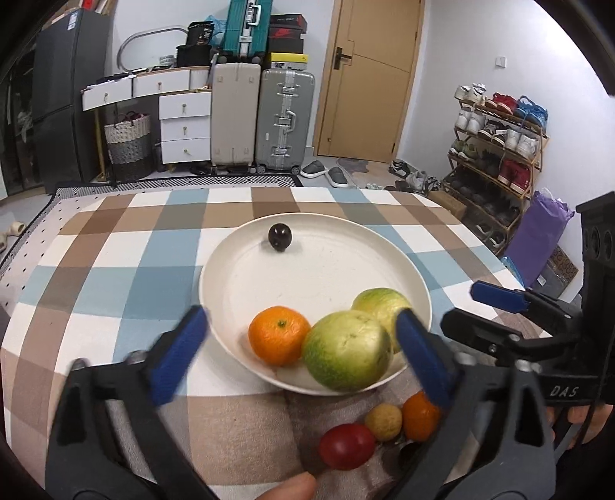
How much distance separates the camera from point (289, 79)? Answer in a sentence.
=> Point (289, 79) appears at a camera distance of 156 cm.
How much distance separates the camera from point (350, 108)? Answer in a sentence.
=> Point (350, 108) appears at a camera distance of 267 cm.
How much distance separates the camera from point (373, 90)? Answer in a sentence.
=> Point (373, 90) appears at a camera distance of 253 cm.
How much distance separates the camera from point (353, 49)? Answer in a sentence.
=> Point (353, 49) appears at a camera distance of 213 cm.
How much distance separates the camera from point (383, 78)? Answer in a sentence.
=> Point (383, 78) appears at a camera distance of 243 cm.
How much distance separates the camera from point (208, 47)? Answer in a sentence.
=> Point (208, 47) appears at a camera distance of 132 cm.
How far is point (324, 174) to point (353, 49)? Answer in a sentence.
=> The straight-line distance between point (324, 174) and point (353, 49) is 173 cm.
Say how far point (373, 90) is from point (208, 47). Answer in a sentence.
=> The real-world distance between point (373, 90) and point (208, 47) is approximately 212 cm.
